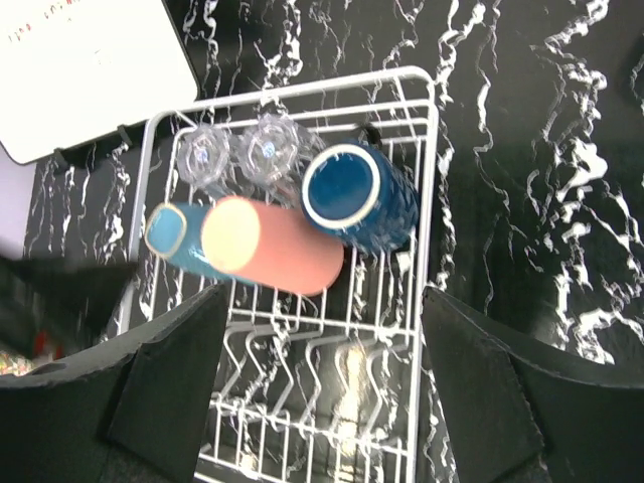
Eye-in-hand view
Query: From the camera's view, which side of the gripper is the salmon-pink tumbler on, right or left?
Result: Left
Query: Viewing this photo the right way up, on which side of the salmon-pink tumbler does the navy mug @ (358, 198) appear: left or right?
Result: Right
